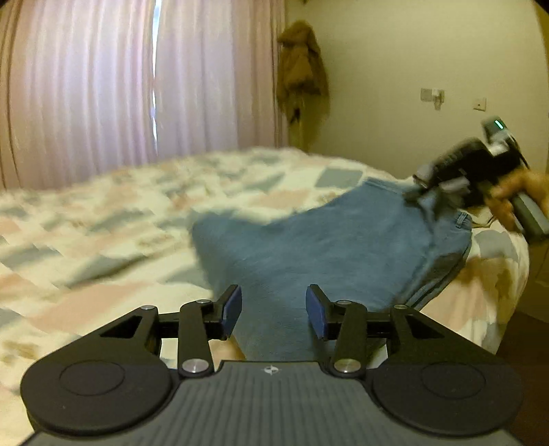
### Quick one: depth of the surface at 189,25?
Roughly 1.43 metres

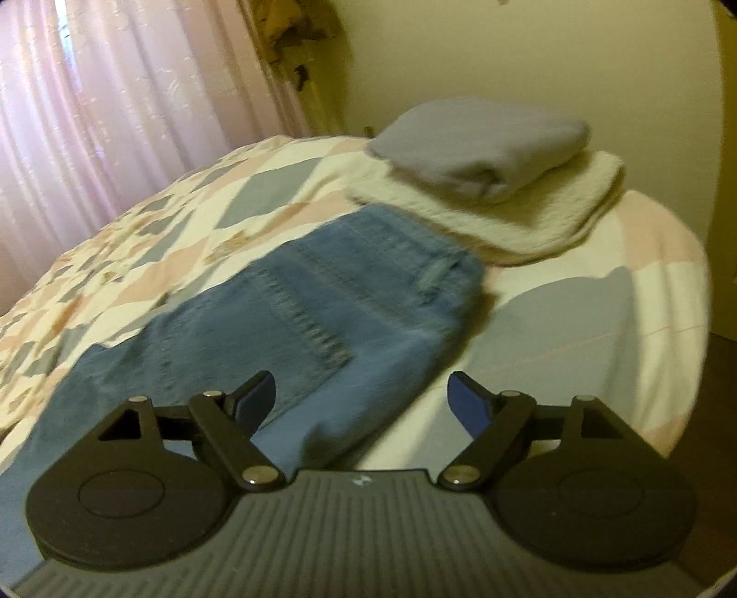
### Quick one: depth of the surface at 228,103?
Roughly 1.62 metres

